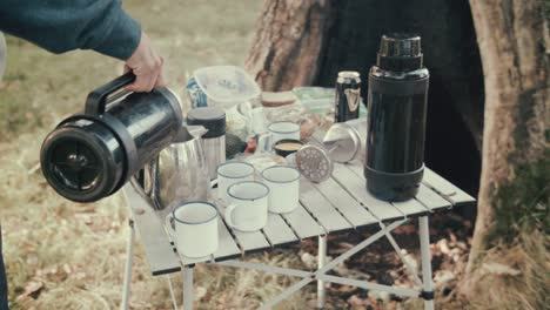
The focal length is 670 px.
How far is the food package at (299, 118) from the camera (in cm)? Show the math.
Endpoints: (265, 107), (316, 129)
True size ≈ 20.8 cm
Apparent size = sqrt((316 - 265)^2 + (129 - 107)^2) = 56 px
Distance from the camera = focal length * true size / apparent size = 670 * 20.8 / 56 = 248.9 cm
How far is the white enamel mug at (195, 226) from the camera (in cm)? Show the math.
Endpoints: (192, 201), (192, 258)
True size ≈ 14.6 cm
Apparent size = 258 - 201 = 57 px
Distance from the camera = focal length * true size / apparent size = 670 * 14.6 / 57 = 171.6 cm
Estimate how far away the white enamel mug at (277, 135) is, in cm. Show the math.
Endpoints: (257, 143), (300, 126)
True size ≈ 16.3 cm
Apparent size = sqrt((300 - 257)^2 + (143 - 126)^2) = 46 px
Distance from the camera = focal length * true size / apparent size = 670 * 16.3 / 46 = 237.4 cm
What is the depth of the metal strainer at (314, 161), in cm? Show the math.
Endpoints: (314, 144), (314, 183)
True size ≈ 12.3 cm
Apparent size = 183 - 144 = 39 px
Distance from the camera = focal length * true size / apparent size = 670 * 12.3 / 39 = 211.3 cm
